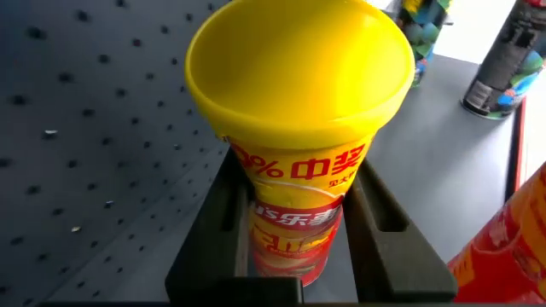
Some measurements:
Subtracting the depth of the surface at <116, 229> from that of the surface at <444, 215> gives 5cm.
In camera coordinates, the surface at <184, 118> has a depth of 27cm.
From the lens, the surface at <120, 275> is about 26cm away.
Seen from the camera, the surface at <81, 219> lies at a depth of 22cm.
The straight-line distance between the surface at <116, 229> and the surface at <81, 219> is 3cm.
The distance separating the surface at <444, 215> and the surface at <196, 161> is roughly 27cm.
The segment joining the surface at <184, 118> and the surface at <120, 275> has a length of 16cm.
